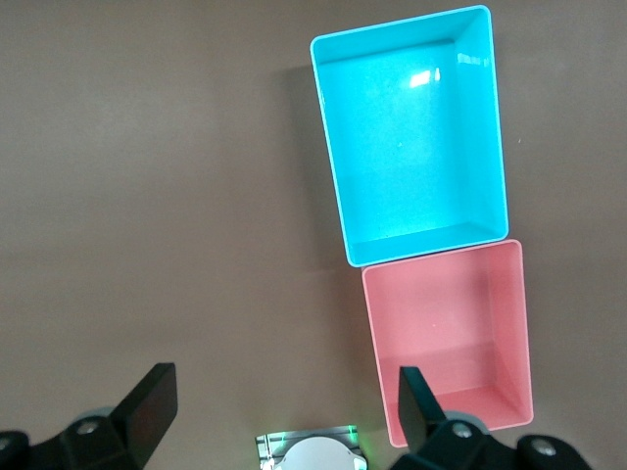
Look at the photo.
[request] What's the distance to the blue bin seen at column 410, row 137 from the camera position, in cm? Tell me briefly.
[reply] 62 cm, roughly.
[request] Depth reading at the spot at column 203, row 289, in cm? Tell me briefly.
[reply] Depth: 67 cm.
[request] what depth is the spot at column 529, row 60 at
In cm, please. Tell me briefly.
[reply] 60 cm or so.
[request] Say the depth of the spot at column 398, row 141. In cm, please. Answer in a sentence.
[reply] That's 62 cm.
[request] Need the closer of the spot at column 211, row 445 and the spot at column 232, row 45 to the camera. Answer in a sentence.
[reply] The spot at column 232, row 45 is in front.
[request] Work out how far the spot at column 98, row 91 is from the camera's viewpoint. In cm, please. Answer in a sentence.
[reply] The spot at column 98, row 91 sits about 60 cm away.
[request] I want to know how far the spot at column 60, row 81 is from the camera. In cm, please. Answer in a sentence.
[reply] It's about 59 cm away.
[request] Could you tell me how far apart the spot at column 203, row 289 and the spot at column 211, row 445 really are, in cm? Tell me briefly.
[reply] Just about 32 cm.
